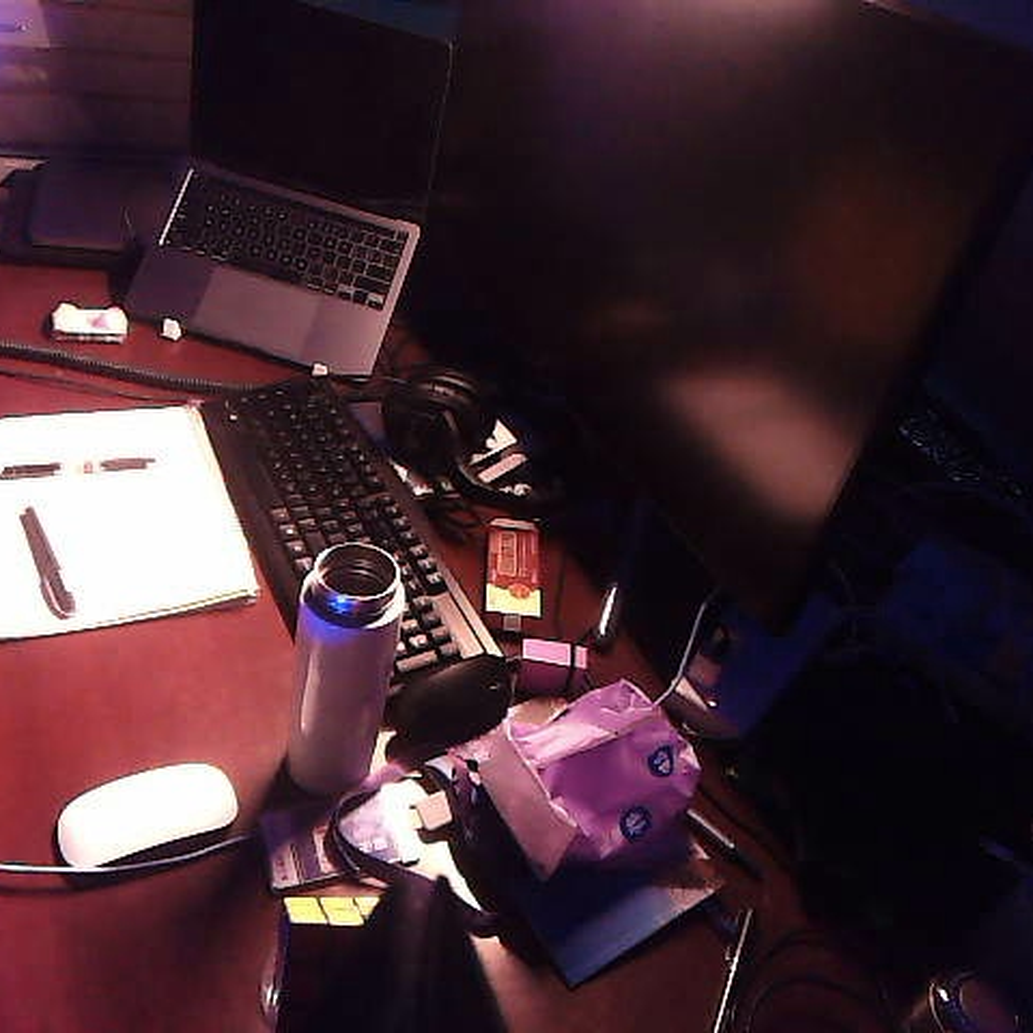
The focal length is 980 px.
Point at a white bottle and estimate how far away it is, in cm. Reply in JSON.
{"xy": [351, 607], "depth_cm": 61.5}
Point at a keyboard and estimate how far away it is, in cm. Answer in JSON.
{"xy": [313, 485], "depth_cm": 96.3}
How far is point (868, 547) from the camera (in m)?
1.098
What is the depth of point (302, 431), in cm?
102.5
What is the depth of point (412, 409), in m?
1.000
